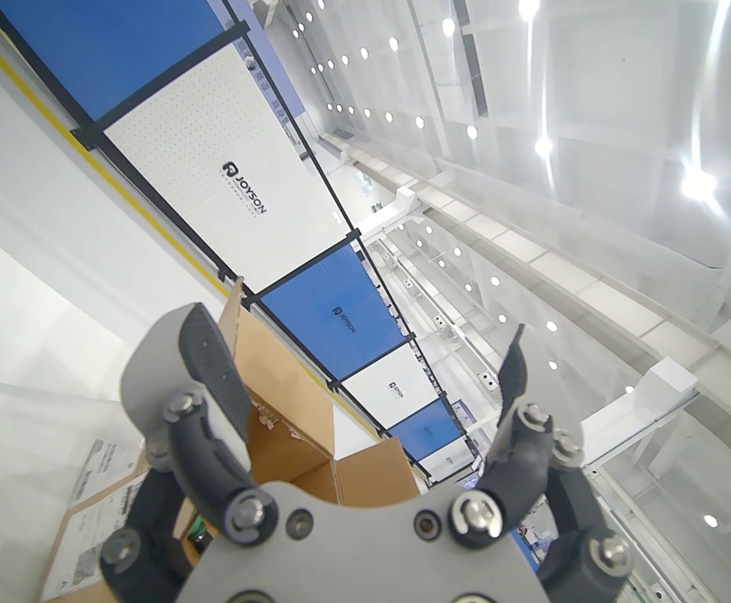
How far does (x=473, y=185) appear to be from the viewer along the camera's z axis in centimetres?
1147.8

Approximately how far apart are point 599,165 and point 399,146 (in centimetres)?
878.9

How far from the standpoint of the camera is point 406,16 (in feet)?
32.40

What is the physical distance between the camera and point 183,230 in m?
2.20

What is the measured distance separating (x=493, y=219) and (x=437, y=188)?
9.769ft

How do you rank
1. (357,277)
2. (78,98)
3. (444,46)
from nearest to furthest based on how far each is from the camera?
(78,98)
(357,277)
(444,46)

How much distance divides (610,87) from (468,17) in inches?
181.23

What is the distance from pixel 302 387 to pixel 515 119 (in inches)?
439.15

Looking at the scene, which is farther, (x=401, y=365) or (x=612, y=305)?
(x=612, y=305)

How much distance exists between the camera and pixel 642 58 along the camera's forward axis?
5.56 meters

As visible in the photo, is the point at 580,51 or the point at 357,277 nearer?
the point at 357,277

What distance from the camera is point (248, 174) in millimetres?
2154

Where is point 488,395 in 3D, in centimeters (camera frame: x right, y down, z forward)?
(383.2, 291.7, 933.0)

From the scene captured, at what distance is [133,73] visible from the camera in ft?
5.51

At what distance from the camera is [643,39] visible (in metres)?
5.33

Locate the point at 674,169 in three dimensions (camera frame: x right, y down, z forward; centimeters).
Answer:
(671.2, -288.1, 613.6)

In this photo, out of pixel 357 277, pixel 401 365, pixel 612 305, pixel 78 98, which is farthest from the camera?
pixel 612 305

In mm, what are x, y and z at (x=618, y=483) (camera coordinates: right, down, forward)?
(7031, 5069, 7827)

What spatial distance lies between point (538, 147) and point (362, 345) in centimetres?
893.5

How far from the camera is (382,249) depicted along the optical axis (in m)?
12.99

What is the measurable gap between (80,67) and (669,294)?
429.99 inches

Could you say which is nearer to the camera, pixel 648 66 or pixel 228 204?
pixel 228 204

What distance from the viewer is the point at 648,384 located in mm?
6395
